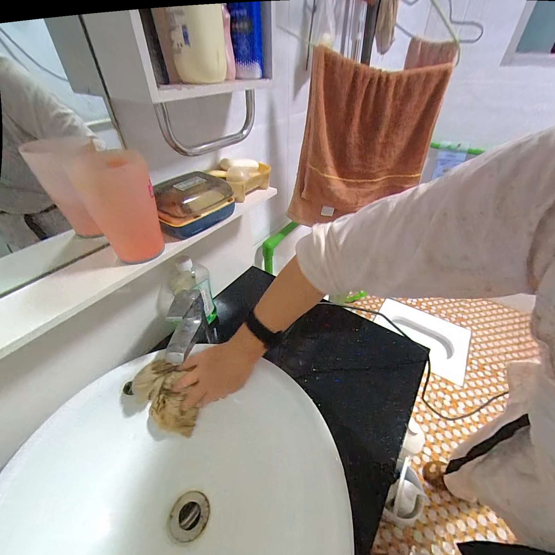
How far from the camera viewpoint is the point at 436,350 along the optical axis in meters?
1.471

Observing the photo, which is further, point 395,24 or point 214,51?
point 395,24

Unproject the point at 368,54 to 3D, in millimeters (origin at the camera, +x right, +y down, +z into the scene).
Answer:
(266, -653, 777)

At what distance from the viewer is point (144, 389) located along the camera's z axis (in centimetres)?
44.4

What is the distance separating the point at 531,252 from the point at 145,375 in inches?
20.31

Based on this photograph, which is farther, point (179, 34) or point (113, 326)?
point (113, 326)

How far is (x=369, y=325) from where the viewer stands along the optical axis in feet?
1.987

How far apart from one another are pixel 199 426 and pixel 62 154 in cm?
49.4

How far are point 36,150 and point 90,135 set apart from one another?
1.167 feet

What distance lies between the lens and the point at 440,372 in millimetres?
1466

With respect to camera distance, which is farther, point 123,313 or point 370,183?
point 370,183

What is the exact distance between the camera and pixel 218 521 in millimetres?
426

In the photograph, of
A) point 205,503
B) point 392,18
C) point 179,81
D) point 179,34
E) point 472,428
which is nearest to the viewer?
point 179,34

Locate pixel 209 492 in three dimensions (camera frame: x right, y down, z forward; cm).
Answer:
(-11.7, 36.8, 45.4)

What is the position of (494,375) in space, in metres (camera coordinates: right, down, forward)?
(1.110, 0.503, 1.353)

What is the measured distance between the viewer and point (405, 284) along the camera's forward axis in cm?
28.9

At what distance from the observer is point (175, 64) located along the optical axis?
0.366 m

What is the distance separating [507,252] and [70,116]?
846mm

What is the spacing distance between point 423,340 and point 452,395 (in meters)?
0.291

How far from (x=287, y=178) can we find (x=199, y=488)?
2.665 feet

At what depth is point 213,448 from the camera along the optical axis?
0.490m

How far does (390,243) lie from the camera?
0.278m

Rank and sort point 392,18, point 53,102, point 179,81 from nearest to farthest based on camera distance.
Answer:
point 179,81, point 53,102, point 392,18
